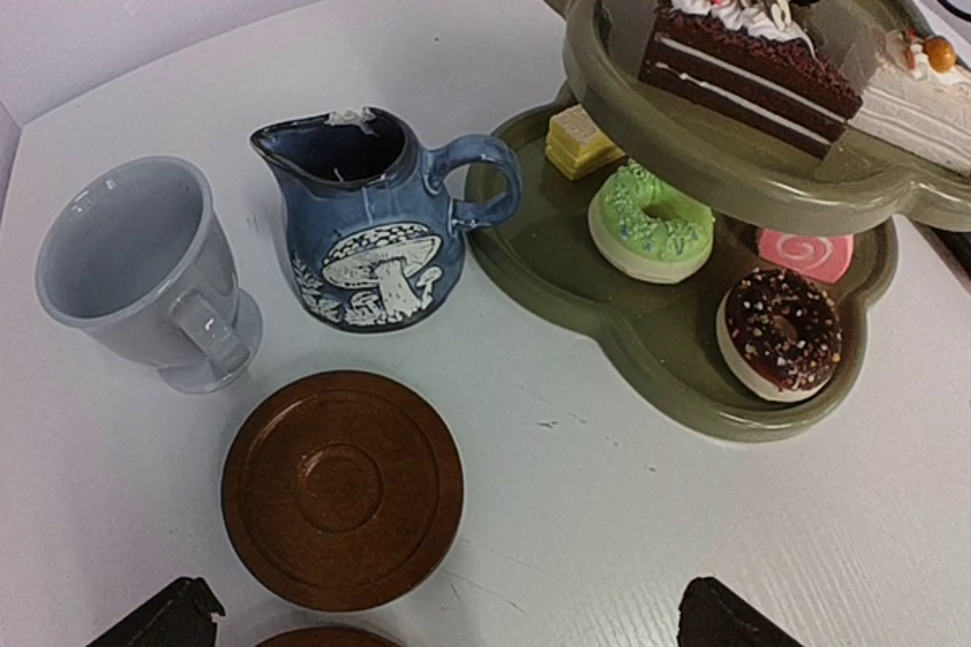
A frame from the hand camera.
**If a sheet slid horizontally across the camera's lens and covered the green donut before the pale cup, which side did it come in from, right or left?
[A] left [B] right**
B

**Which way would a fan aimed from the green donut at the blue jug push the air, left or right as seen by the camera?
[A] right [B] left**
B

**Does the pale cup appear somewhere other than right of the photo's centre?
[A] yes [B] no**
A

